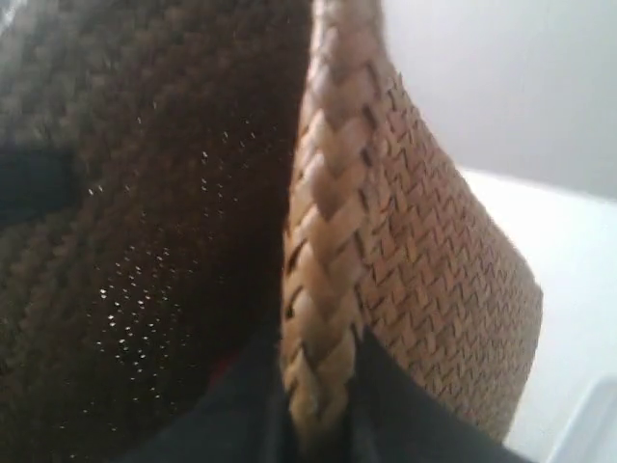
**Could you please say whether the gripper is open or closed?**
I can't tell for certain, as the gripper's fingers aren't clearly visible in this blurry close-up.

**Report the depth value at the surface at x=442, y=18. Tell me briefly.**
Close to 81.6 cm.

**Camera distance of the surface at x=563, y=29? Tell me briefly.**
Its depth is about 68.9 cm.

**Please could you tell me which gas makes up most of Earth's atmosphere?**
Nitrogen

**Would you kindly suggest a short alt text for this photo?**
Close-up of a brown woven item's braided edge

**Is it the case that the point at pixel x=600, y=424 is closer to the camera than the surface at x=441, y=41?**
yep

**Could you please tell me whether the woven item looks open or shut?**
Open

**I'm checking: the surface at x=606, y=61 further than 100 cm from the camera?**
nope

